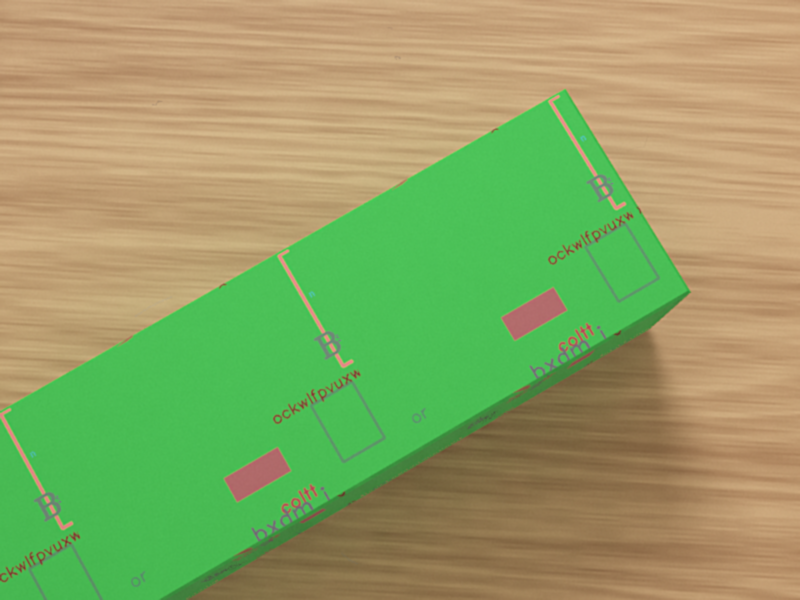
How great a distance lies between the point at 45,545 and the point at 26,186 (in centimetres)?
13.5

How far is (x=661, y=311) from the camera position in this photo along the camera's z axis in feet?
1.393

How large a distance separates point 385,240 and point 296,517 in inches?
2.95

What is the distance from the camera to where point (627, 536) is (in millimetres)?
479

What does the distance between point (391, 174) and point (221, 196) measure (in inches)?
2.09

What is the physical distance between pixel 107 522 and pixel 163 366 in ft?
0.138

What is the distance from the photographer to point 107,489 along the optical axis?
409 millimetres

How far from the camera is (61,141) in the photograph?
498 mm

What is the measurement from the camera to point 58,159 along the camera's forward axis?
1.632 feet

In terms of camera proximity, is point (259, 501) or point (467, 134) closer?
point (259, 501)

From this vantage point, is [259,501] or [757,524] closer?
[259,501]

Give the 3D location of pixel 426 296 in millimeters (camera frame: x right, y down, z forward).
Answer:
(7, -1, 416)

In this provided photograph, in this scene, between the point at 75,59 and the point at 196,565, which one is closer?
the point at 196,565

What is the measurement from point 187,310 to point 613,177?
0.116 meters

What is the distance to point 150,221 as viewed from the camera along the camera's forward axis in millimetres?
494

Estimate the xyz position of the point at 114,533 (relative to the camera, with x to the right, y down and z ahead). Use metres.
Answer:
(-0.073, 0.059, 0.407)

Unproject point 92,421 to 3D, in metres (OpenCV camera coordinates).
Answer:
(-0.079, 0.031, 0.412)

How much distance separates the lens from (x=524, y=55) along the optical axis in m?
0.501

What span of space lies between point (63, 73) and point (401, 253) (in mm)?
147

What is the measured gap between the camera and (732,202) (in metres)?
0.494

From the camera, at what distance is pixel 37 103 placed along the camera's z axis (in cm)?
50.0
